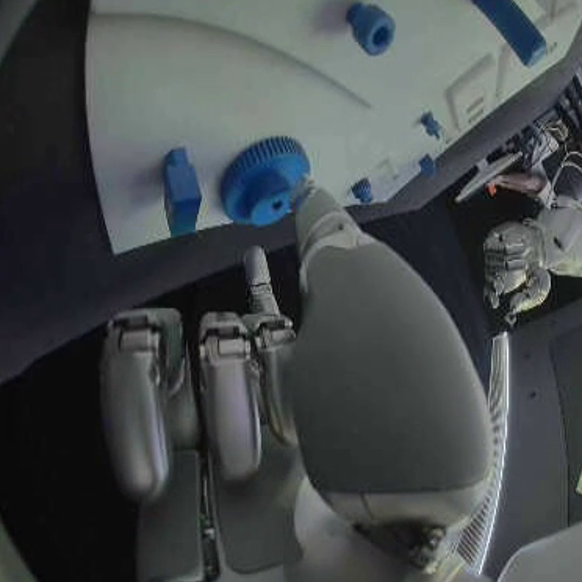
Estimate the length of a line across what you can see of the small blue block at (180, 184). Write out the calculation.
Actual span ~ 3.2 cm
Endpoints: (176, 148), (186, 232)
Span in pixels = sqrt((186 - 176)**2 + (232 - 148)**2) = 85 px
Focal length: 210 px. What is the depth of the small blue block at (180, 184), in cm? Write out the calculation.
Distance from the camera = focal length * actual span / span in pixels = 210 * 3.2 / 85 = 7.9 cm
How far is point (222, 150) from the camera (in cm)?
9.4
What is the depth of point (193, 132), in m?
0.07
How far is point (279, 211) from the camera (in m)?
0.14
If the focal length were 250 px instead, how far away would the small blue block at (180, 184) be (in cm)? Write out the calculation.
Distance from the camera = focal length * actual span / span in pixels = 250 * 3.2 / 85 = 9.4 cm
